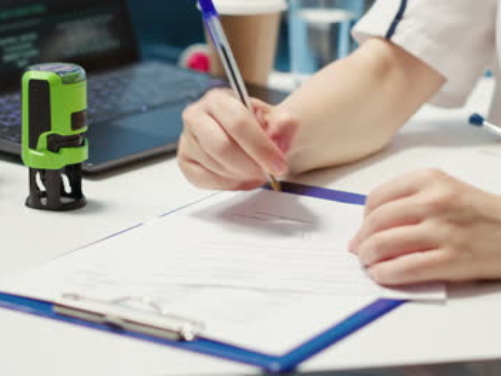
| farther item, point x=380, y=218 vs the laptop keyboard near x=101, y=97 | The laptop keyboard near x=101, y=97 |
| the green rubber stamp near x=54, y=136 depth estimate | 982 mm |
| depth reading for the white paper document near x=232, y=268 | 883 mm |
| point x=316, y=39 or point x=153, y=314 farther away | Point x=316, y=39 |
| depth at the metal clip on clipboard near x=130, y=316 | 813 mm |
